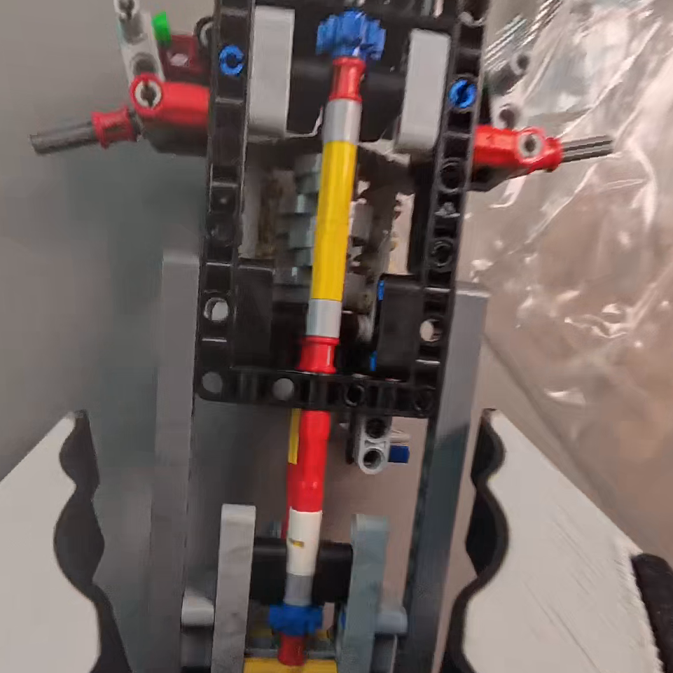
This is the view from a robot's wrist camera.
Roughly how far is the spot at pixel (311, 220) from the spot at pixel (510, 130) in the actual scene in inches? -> 1.9
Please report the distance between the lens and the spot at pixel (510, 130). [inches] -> 5.5
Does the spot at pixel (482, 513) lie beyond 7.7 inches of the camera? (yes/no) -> no
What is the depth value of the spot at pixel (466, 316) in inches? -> 5.3
